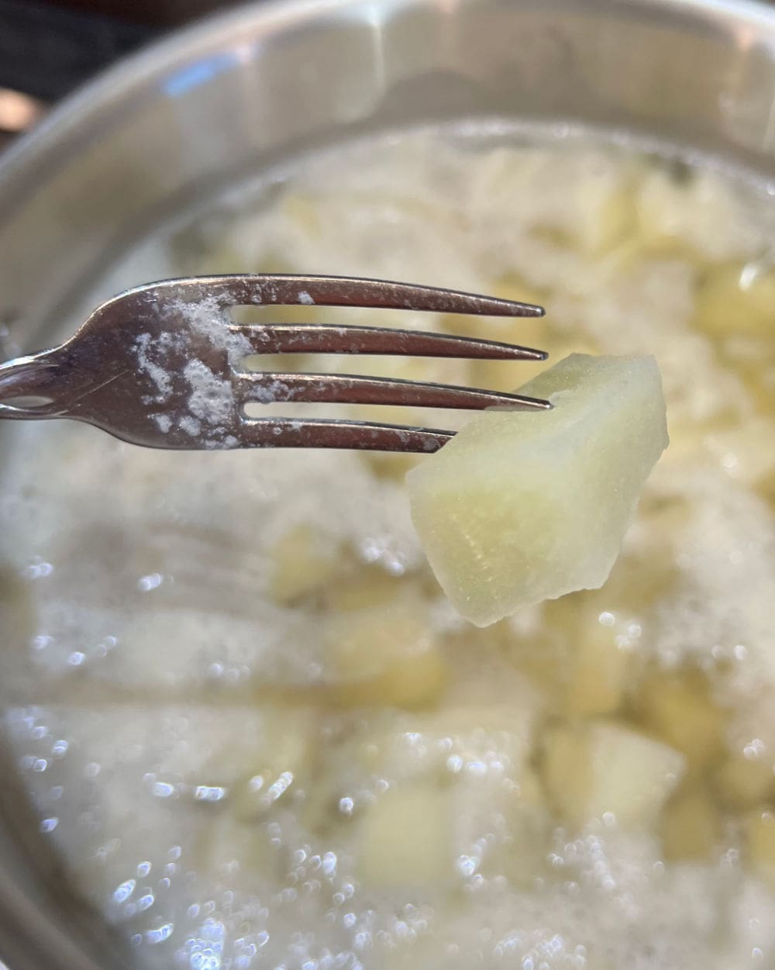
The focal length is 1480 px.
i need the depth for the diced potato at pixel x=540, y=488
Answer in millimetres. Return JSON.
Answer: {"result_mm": 193}
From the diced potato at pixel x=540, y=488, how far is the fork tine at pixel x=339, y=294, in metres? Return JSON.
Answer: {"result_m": 0.046}
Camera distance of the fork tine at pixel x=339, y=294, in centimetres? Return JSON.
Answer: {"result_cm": 21.6}
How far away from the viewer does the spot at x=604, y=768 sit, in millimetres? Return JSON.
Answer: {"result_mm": 232}
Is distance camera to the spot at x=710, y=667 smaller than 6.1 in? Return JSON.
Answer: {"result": false}
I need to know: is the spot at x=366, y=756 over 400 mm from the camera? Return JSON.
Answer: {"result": false}
